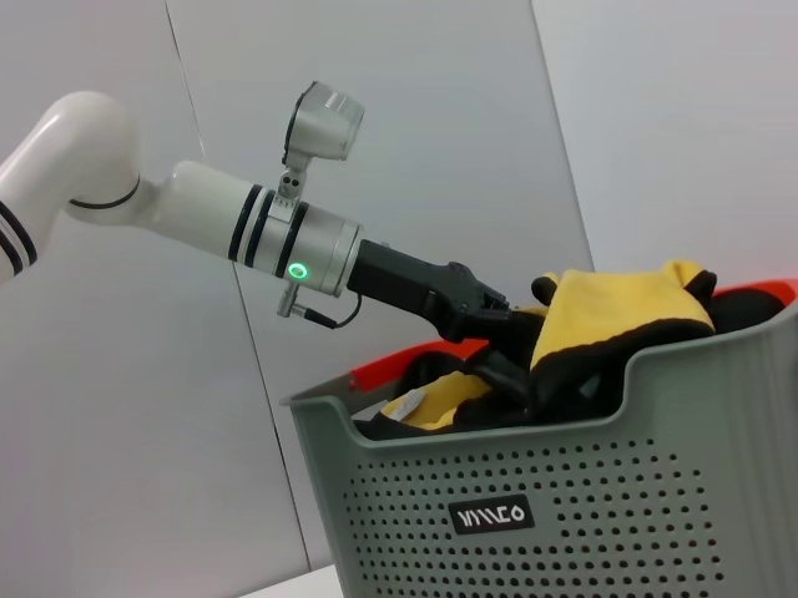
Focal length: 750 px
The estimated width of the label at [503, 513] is 22 mm.
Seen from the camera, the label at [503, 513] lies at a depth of 481 mm.
